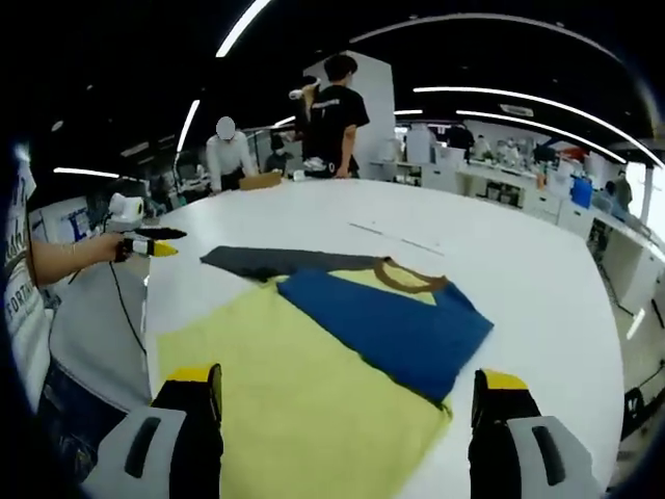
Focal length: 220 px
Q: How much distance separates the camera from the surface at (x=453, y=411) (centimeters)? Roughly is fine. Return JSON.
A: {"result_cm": 17}
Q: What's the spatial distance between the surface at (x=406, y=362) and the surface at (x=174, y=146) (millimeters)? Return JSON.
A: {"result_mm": 5274}
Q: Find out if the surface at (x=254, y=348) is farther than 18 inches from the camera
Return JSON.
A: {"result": false}
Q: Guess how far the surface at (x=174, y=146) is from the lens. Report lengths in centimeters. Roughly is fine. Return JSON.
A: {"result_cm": 303}
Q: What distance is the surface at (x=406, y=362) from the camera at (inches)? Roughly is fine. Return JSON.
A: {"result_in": 9}
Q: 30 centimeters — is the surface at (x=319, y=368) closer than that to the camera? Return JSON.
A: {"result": true}
